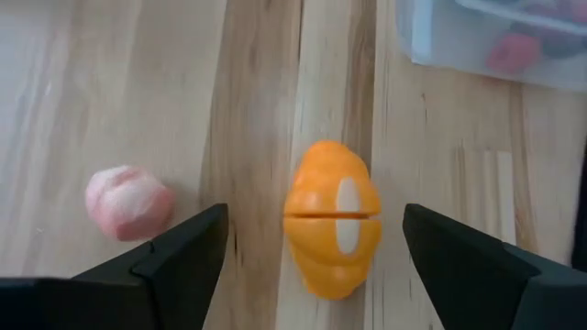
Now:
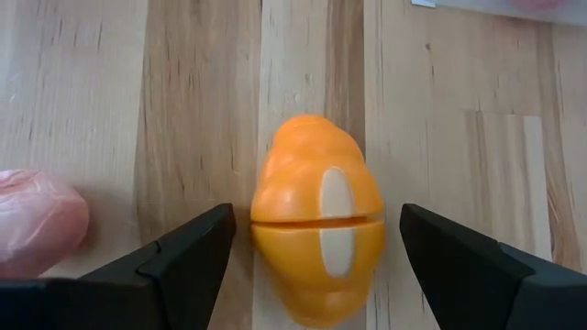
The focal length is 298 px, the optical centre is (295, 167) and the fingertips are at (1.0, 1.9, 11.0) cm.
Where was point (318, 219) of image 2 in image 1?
[335, 213]
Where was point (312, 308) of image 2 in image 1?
[325, 277]
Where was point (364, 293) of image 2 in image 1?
[365, 270]
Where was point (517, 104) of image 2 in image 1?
[493, 141]
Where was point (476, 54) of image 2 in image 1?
[462, 104]
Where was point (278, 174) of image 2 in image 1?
[306, 181]
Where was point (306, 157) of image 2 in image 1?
[327, 170]
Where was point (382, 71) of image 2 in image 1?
[387, 112]
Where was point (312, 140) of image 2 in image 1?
[332, 159]
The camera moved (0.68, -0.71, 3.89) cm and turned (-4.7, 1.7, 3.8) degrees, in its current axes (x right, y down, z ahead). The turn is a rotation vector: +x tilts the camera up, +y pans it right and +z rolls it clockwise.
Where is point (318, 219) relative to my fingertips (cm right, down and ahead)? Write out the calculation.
Match in image 1: (335, 213)
Lens distortion: small
Corrected for the turn = (335, 213) rotated by (4.7, -1.7, -3.8) degrees = (328, 186)
Disparity in y = 186 − 219 = -33 px
Pixels from centre = 186 − 167 = 19 px
Depth = (focal length × move down − pixels from centre × move ahead) / disparity = (298 × (-0.71) − 19 × 3.89) / (-33) = (-211.58 − 73.91) / (-33) = -285.49 / (-33) = 8.7 cm
Right of the camera = (x − centre x) × depth / focal length = (318 − 295) × 8.7 / 298 = 0.7 cm
Down from the camera = (y − centre y) × depth / focal length = (219 − 167) × 8.7 / 298 = 1.5 cm
From the fingertips = (right, down, depth) − fingertips = (0.7, 1.5, 8.7) − (1.0, 1.9, 11.0) = (-0.3, -0.4, -2.3) cm
Is that point where the fingertips would close? maybe
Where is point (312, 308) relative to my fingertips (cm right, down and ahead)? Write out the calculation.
Match in image 1: (325, 277)
Lens distortion: small
Corrected for the turn = (325, 277) rotated by (4.7, -1.7, -3.8) degrees = (322, 248)
Disparity in y = 248 − 308 = -60 px
Pixels from centre = 248 − 167 = 81 px
Depth = (focal length × move down − pixels from centre × move ahead) / disparity = (298 × (-0.71) − 81 × 3.89) / (-60) = (-211.58 − 315.09) / (-60) = -526.67 / (-60) = 8.8 cm
Right of the camera = (x − centre x) × depth / focal length = (312 − 295) × 8.8 / 298 = 0.5 cm
Down from the camera = (y − centre y) × depth / focal length = (308 − 167) × 8.8 / 298 = 4.2 cm
From the fingertips = (right, down, depth) − fingertips = (0.5, 4.2, 8.8) − (1.0, 1.9, 11.0) = (-0.5, 2.3, -2.2) cm
Is that point where the fingertips would close? maybe
